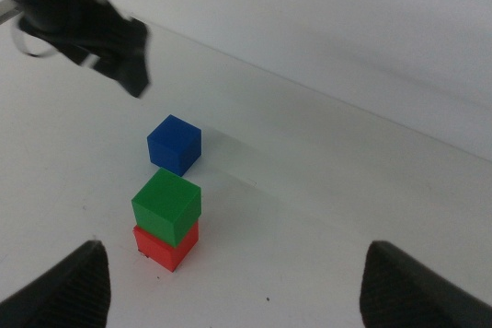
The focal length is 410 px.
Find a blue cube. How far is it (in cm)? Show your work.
Location: (175, 137)
Endpoints: (151, 133), (198, 157)
Apparent span = √((198 - 151)² + (157 - 133)²) = 53 px
Real span ≈ 7.2 cm
Distance = focal length × real span / apparent span = 410 × 7.2 / 53 = 55.7 cm
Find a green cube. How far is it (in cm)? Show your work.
Location: (167, 200)
Endpoints: (150, 233), (183, 179)
Apparent span = √((183 - 150)² + (233 - 179)²) = 63 px
Real span ≈ 6.6 cm
Distance = focal length × real span / apparent span = 410 × 6.6 / 63 = 43.0 cm
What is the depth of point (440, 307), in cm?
8.3
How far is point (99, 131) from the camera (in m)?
0.595
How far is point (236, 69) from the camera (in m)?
0.703
